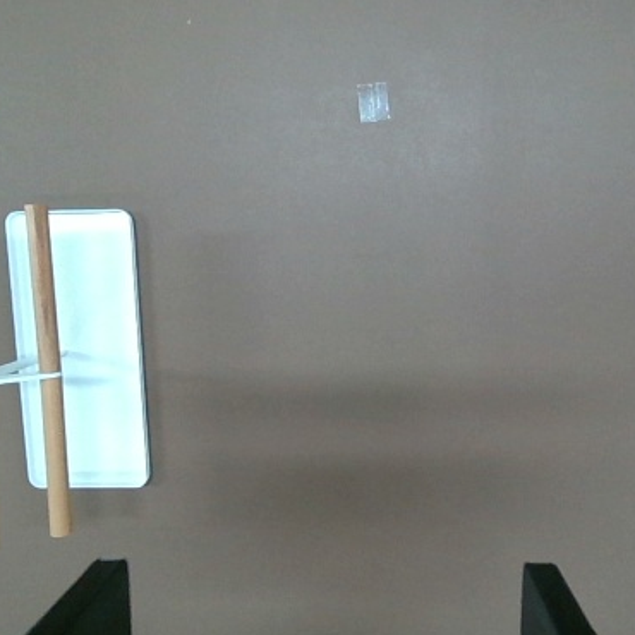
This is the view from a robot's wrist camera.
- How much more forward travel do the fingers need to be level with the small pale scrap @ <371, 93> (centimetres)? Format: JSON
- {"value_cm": 39.2}
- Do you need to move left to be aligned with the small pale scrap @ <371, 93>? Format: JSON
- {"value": false}
